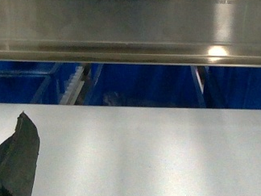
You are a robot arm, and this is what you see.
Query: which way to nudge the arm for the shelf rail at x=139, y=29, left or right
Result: left
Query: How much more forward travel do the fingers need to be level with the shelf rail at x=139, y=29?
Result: 32.6 cm
